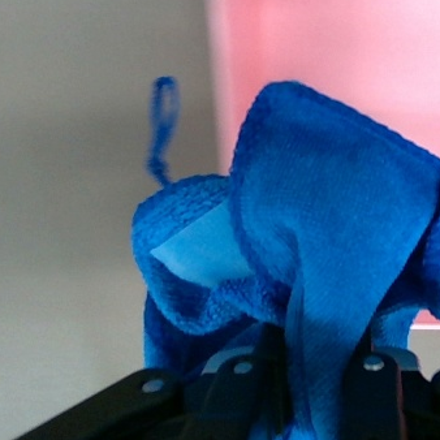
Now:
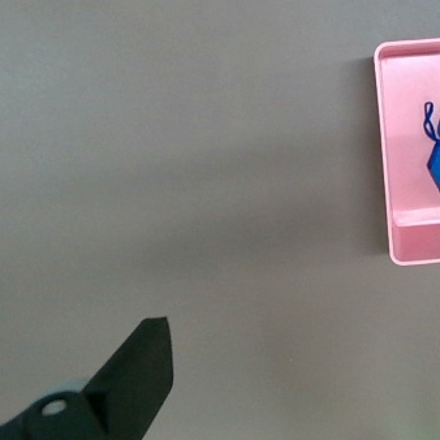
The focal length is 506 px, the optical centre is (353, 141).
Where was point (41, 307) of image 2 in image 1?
out of view
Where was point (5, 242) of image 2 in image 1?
out of view
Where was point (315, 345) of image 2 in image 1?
hidden
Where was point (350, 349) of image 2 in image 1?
hidden
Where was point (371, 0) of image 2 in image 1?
out of view
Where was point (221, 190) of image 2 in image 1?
[2, 157]
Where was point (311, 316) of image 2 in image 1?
hidden
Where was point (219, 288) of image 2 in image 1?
[15, 284]
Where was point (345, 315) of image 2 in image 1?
hidden
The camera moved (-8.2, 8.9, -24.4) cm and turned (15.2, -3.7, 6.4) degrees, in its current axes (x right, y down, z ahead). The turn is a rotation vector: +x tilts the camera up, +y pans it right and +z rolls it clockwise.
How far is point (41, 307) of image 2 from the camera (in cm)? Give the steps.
In image 1: out of view, so can't triangulate
Depth by eye ≈ 68.0 cm
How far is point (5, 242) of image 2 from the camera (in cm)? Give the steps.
In image 1: out of view, so can't triangulate
Depth by eye ≈ 66.6 cm
